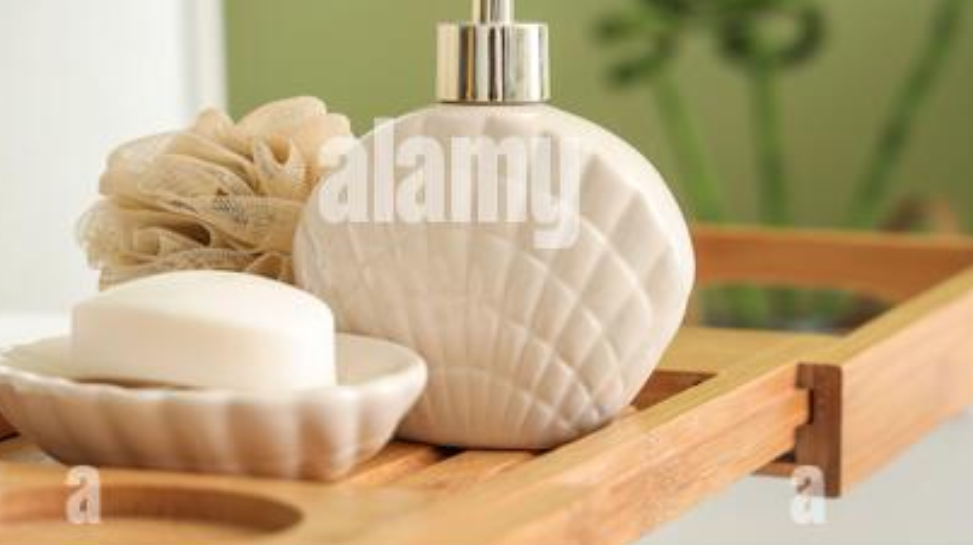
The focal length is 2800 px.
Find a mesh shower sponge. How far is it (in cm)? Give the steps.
Position in the image: (211, 194)
Edges: (85, 249), (351, 133)
Size in pixels = √((351 − 85)² + (249 − 133)²) = 290 px
Real size ≈ 9.7 cm
Depth = focal length × real size / size in pixels = 2800 × 9.7 / 290 = 93.7 cm
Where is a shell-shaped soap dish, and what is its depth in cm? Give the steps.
Position in the image: (208, 415)
Edges: (1, 411), (401, 415)
Size in pixels = √((401 − 1)² + (415 − 411)²) = 400 px
Real size ≈ 11.1 cm
Depth = focal length × real size / size in pixels = 2800 × 11.1 / 400 = 77.7 cm
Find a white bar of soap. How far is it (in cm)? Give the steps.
Position in the image: (206, 333)
Edges: (73, 329), (334, 338)
Size in pixels = √((334 − 73)² + (338 − 329)²) = 261 px
Real size ≈ 7.3 cm
Depth = focal length × real size / size in pixels = 2800 × 7.3 / 261 = 78.3 cm
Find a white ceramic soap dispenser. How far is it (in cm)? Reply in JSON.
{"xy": [503, 227], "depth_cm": 85.0}
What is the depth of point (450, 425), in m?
0.87
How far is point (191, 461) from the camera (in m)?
0.78
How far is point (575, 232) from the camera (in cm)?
85.0
